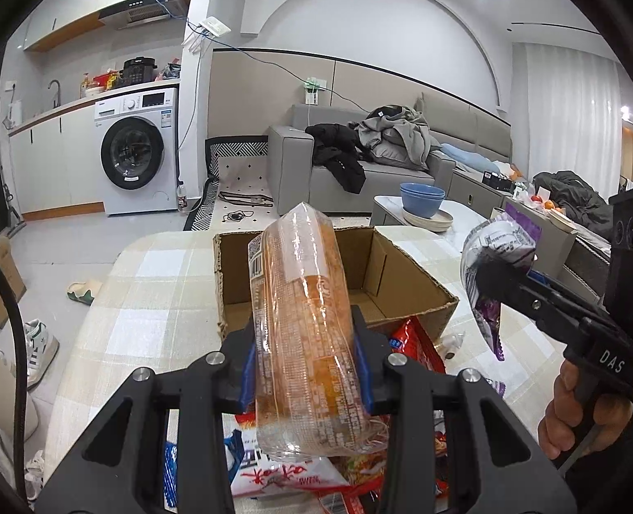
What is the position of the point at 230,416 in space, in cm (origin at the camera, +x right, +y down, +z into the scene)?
(-8.1, 15.6, 20.0)

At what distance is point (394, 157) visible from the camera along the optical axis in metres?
1.85

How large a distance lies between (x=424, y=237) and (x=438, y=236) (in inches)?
2.08

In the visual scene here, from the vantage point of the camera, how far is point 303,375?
0.09 m

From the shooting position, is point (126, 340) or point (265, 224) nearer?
point (126, 340)

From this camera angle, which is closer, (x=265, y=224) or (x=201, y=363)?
(x=201, y=363)

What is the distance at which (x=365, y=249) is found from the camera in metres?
0.34

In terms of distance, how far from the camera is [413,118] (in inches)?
70.77

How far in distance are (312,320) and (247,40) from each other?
2.48m

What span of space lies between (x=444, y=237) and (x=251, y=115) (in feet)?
6.30

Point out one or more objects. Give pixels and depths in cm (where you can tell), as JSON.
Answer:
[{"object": "long clear-wrapped orange pack", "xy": [302, 329]}, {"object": "open cardboard box", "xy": [401, 275], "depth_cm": 28.9}, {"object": "purple bag", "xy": [499, 251]}, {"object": "white-and-red packet", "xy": [281, 477]}, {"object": "red bag", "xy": [417, 349], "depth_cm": 17.3}]

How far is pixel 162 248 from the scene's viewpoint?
1.377 ft

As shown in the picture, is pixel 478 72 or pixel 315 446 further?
pixel 478 72

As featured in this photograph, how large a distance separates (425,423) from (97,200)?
2250mm

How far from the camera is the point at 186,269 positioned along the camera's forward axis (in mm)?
382

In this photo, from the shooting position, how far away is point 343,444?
7.8 centimetres

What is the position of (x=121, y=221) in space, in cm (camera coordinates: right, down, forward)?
(-141.7, -24.9, 142.7)

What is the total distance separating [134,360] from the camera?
0.22 metres
